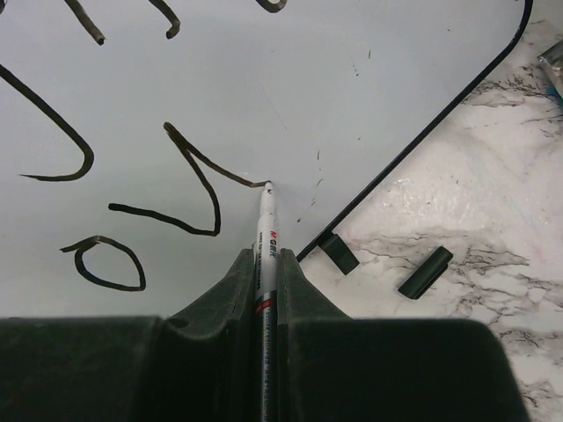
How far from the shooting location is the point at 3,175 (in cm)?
12.9

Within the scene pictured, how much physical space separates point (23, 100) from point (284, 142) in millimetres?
108

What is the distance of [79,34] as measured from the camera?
0.118 m

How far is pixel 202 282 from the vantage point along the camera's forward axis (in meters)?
0.201

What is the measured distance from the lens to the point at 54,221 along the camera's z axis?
0.479 feet

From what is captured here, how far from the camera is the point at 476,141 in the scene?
0.774 feet

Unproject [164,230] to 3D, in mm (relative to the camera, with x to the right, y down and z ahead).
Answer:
(-60, 9, 172)

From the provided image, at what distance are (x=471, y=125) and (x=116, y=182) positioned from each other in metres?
0.226

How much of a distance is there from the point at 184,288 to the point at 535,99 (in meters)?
0.260

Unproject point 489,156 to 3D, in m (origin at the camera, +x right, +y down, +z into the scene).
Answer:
(0.141, -0.038, 0.234)

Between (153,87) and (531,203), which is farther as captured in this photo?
(531,203)

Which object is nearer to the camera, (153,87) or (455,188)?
(153,87)

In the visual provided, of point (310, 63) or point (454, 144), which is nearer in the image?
point (310, 63)

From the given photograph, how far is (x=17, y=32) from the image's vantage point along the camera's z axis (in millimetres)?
110

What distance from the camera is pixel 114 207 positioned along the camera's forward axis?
15.5cm

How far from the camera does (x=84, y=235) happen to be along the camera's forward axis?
0.155 m

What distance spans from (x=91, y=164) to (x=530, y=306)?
270 mm
